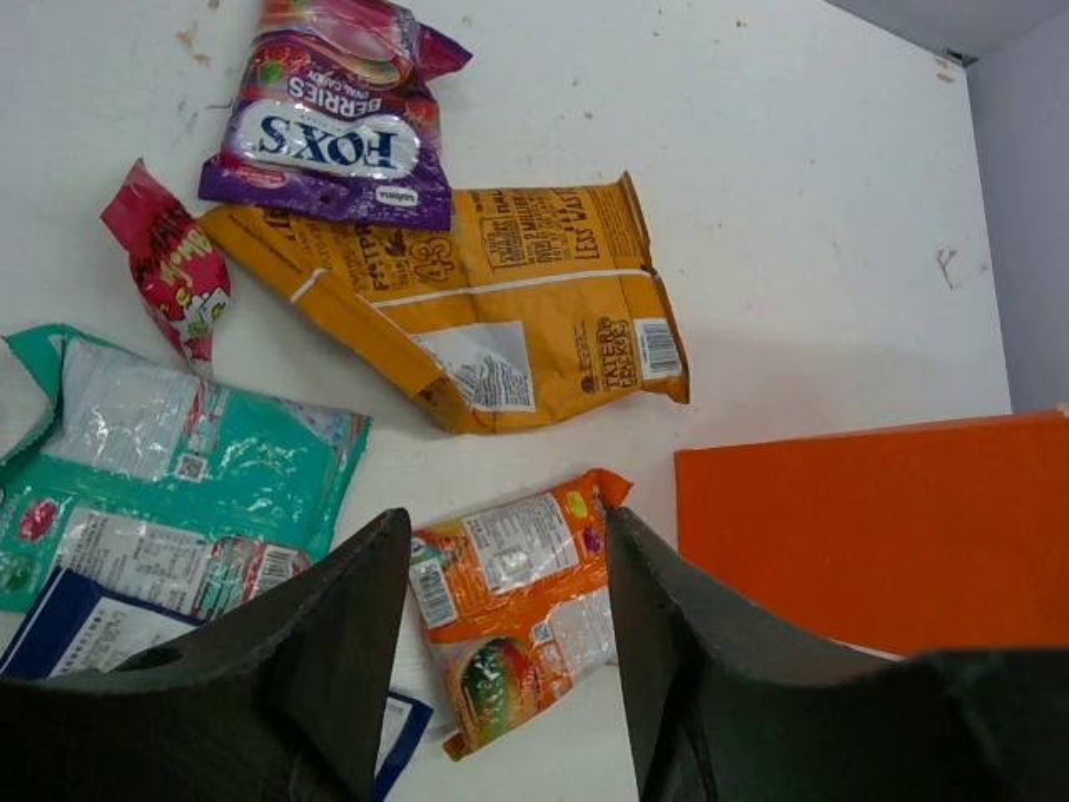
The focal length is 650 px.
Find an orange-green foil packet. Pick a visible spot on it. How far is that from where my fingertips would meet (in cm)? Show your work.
Where the fingertips would meet: pixel (509, 514), depth ≈ 14.8 cm
Orange-green foil packet: pixel (510, 610), depth ≈ 37.2 cm
Ahead = object depth - fingertip depth = 37.2 - 14.8 = 22.4 cm
Right of the fingertips ≈ -1.2 cm
Down from the fingertips ≈ 9.2 cm
Straight-line distance = sqrt(ahead^2 + right^2 + down^2) = sqrt(22.4^2 + (-1.2)^2 + 9.2^2) = 24.2 cm
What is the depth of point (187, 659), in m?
0.068
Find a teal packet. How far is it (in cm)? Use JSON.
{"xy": [184, 477], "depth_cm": 30.6}
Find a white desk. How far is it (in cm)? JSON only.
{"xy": [802, 201], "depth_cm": 59.2}
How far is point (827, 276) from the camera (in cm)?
59.3
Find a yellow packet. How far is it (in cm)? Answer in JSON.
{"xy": [501, 301], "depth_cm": 40.6}
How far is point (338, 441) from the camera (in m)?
0.352
